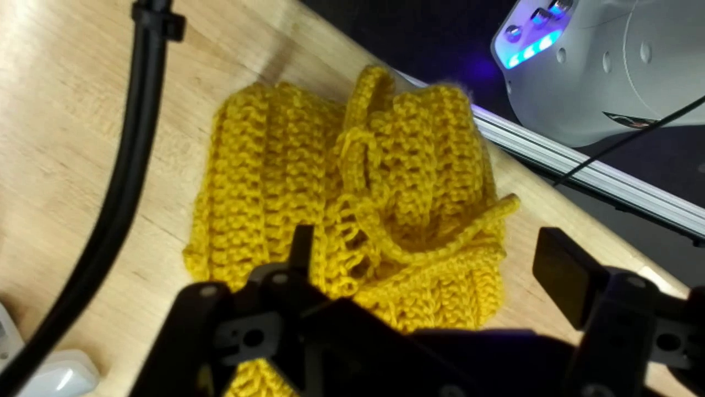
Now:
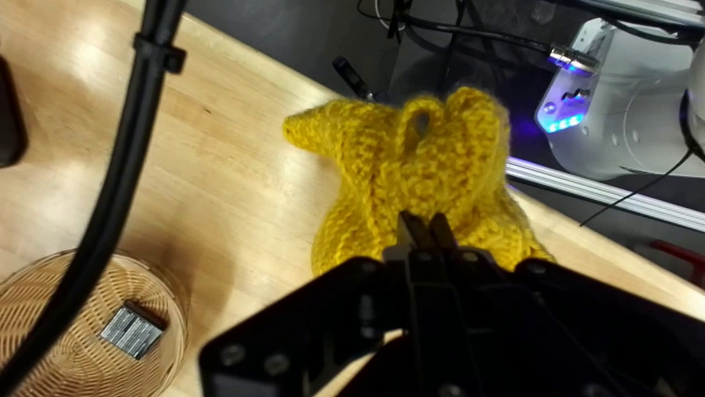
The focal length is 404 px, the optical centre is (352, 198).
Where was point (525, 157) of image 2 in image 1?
[477, 102]
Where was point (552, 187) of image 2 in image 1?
[510, 148]
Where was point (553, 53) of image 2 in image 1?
out of view
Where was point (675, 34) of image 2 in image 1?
out of view
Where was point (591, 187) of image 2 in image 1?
[556, 153]
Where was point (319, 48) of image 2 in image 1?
out of view
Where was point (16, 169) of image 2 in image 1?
out of view
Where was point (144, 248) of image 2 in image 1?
out of view
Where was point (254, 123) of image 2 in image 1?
out of view
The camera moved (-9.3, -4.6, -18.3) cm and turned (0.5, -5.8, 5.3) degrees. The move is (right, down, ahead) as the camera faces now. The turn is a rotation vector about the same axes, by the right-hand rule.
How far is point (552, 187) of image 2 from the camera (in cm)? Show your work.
Match in image 1: (510, 148)
Lens distortion: small
Without the rotation = (510, 148) rotated by (-0.5, 5.8, -5.3) degrees = (553, 132)
Parallax in y = 132 - 187 = -55 px
Pixels from centre = 132 - 198 = -66 px
Depth = (focal length × move down - pixels from centre × move ahead) / parallax = (404 × (-4.6) - (-66) × (-18.3)) / (-55) = (-1858.4 - 1207.8) / (-55) = -3066.2 / (-55) = 55.7 cm
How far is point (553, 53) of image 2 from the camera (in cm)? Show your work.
Match in image 1: out of view, so can't triangulate
Estimated depth ≈ 51.0 cm
